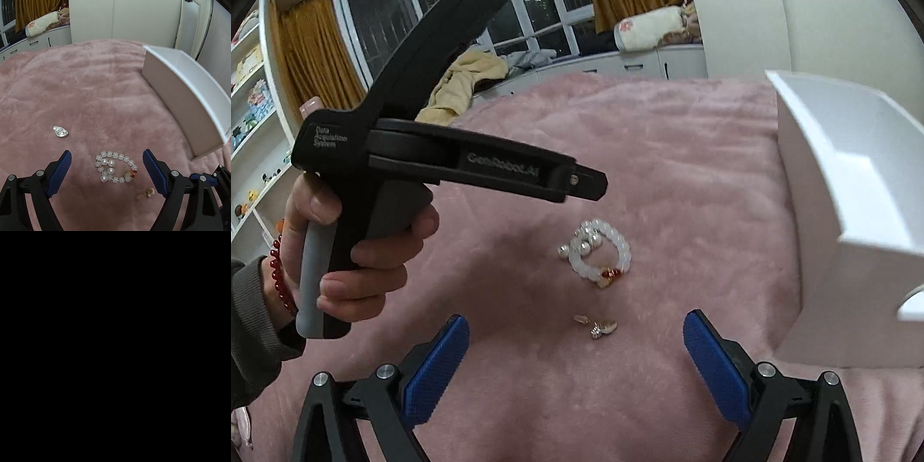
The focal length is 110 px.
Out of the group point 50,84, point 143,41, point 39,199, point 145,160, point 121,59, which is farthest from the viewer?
point 143,41

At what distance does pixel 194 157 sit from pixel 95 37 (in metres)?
1.14

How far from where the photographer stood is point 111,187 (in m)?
0.15

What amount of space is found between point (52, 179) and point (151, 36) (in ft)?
4.73

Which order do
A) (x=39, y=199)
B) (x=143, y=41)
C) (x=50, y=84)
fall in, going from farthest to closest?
(x=143, y=41) → (x=50, y=84) → (x=39, y=199)

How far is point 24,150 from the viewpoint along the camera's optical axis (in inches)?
5.75

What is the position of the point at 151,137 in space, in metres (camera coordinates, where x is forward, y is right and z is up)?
(0.202, 0.069, -0.041)

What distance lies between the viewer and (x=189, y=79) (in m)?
0.30

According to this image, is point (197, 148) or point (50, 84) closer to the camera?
point (197, 148)

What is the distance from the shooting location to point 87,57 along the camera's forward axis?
35.0 cm

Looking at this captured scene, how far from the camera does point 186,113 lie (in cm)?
19.3

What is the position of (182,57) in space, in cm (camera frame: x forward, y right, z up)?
(29.1, 23.9, 20.6)

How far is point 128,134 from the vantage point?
20.3 cm

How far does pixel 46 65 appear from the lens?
31.0cm

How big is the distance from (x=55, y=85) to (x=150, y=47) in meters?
0.28

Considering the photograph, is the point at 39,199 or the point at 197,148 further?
the point at 197,148

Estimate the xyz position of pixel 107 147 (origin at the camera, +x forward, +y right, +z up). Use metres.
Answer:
(0.185, -0.014, -0.055)

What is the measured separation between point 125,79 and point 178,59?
0.23 metres

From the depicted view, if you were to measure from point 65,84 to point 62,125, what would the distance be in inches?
4.92

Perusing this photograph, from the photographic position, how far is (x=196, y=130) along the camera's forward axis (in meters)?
0.17

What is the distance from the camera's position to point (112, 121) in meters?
0.21

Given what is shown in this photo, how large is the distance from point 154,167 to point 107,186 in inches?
4.07
